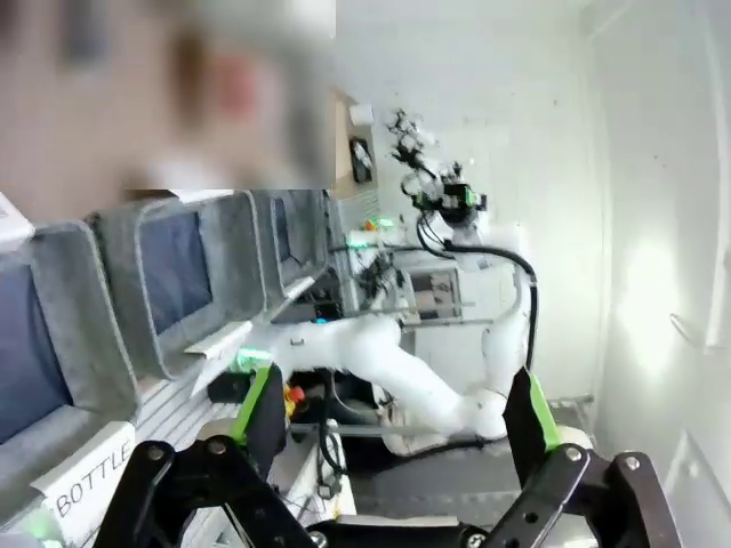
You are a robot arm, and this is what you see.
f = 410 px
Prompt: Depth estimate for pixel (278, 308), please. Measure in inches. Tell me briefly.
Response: Somewhere near 31.4 inches.

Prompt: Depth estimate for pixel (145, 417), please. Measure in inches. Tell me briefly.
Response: Somewhere near 26.8 inches.

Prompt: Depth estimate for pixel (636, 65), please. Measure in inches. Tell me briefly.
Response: Somewhere near 86.0 inches.

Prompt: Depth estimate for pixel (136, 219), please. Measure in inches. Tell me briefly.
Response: Somewhere near 16.4 inches.

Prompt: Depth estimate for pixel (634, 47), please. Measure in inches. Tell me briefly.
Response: Somewhere near 84.1 inches.

